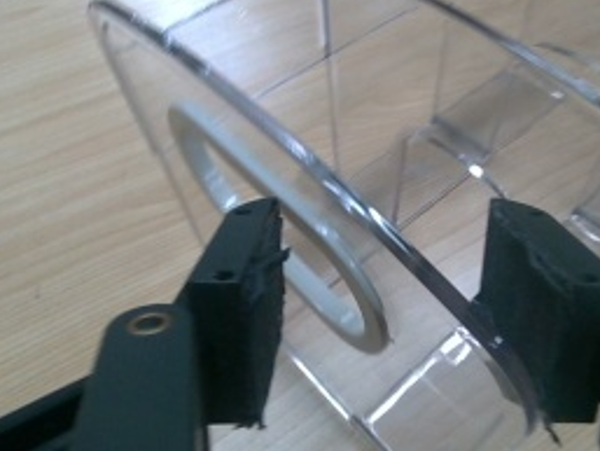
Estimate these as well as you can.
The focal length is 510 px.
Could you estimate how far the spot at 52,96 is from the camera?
0.342 m
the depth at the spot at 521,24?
0.350 m
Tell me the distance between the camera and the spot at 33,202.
0.290 m
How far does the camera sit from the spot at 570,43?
0.333 m
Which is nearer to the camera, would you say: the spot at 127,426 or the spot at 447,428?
the spot at 127,426
